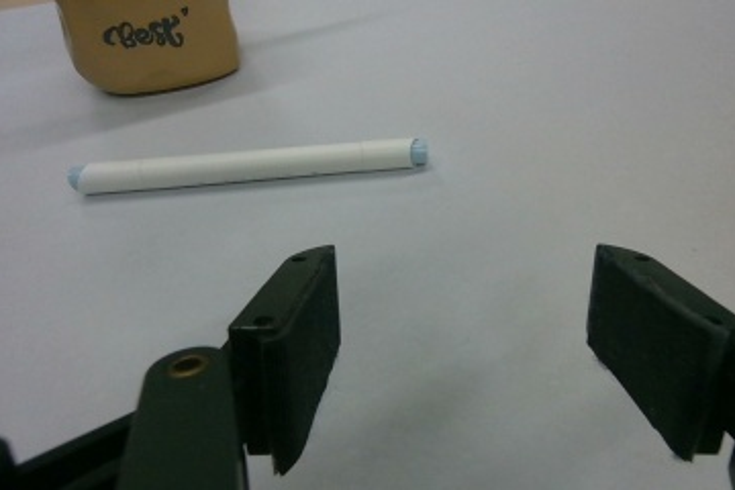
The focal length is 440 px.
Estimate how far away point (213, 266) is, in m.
0.160
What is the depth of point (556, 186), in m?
0.191
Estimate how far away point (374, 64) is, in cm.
25.2
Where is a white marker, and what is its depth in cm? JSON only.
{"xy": [103, 178], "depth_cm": 17.6}
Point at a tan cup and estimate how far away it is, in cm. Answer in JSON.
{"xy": [150, 45], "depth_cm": 20.6}
